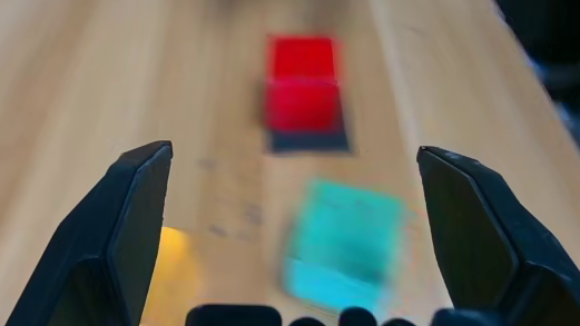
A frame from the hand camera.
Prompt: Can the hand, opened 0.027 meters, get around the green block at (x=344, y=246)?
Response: No.

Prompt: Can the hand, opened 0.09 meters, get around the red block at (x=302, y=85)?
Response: Yes.

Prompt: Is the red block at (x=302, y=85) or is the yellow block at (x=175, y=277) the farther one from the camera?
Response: Probably the red block.

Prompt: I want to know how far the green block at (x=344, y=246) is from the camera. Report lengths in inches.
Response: Maybe 7.0 inches.

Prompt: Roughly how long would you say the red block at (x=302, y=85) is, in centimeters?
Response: I make the red block at (x=302, y=85) about 5.7 centimeters.

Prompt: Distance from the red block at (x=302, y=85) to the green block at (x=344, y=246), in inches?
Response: Around 3.9 inches.

